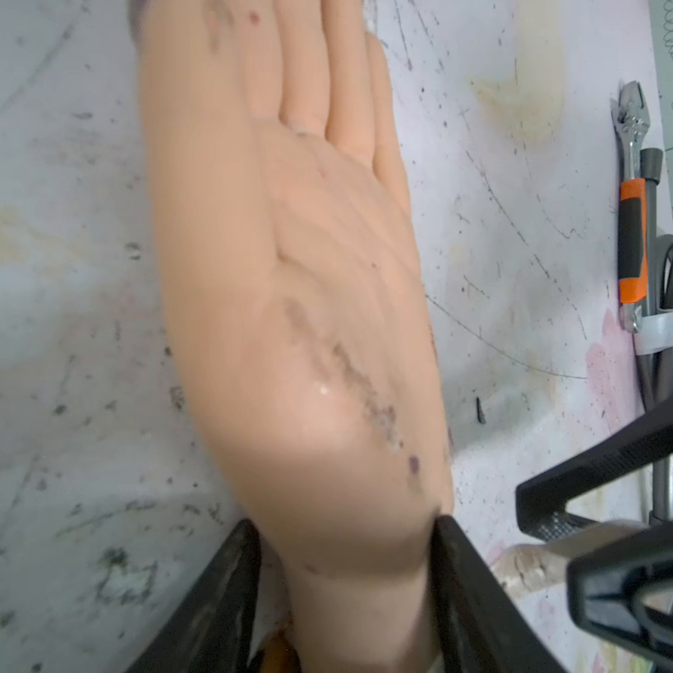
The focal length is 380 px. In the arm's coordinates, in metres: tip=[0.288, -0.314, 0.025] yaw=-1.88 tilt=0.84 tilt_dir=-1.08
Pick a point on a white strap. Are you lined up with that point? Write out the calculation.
White strap: at (667, 330)
Spot straight below the gripper: (345, 541)
Gap right in the image ≈ 0.306 m
Gap up in the image ≈ 0.065 m
Image right, in the arm's axes = (cos(yaw), sin(yaw)) = (cos(-1.88), sin(-1.88)) = (-0.304, -0.953)
Image up, in the arm's axes = (-sin(yaw), cos(yaw)) = (0.953, -0.304)
Move = gap right × image right + gap up × image up = 0.306 × (-0.304, -0.953) + 0.065 × (0.953, -0.304) = (-0.031, -0.311) m
New position = tip + move = (0.288, -0.314) + (-0.031, -0.311) = (0.257, -0.625) m
Distance to move = √((-0.031)² + (-0.311)²) = 0.313 m
Lined up (within 0.02 m)? 0.313 ≥ 0.02, so no
